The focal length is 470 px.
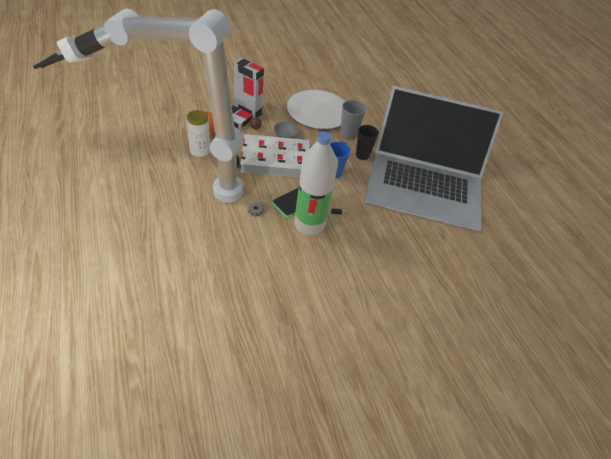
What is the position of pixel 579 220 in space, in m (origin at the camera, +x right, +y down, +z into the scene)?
(0.859, -0.029, 1.444)

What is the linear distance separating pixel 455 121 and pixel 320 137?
60.1 centimetres

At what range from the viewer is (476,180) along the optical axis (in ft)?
4.911

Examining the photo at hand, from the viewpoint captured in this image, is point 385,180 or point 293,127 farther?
point 293,127

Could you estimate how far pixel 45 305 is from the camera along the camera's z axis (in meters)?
1.080

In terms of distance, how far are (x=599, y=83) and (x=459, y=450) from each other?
5.940ft

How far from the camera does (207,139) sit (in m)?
1.408

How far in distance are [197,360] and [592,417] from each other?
88.7cm

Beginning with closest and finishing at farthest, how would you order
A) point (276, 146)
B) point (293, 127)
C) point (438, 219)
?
point (438, 219) < point (276, 146) < point (293, 127)

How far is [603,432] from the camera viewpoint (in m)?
1.017

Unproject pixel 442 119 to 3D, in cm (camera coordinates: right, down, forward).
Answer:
(43.4, -34.8, 147.1)

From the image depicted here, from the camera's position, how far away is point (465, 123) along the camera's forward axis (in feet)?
4.803

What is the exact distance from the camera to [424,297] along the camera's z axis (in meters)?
1.198

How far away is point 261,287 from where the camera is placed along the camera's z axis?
1.168 meters

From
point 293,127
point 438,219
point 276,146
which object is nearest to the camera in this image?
point 438,219

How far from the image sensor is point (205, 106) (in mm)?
1613

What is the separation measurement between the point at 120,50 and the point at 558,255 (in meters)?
1.674

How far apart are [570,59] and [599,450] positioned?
180.6 centimetres

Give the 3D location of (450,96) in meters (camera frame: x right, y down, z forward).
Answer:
(0.570, -0.522, 1.820)

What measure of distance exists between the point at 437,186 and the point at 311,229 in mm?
461

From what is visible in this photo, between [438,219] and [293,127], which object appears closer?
[438,219]

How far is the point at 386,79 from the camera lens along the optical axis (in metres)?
1.850
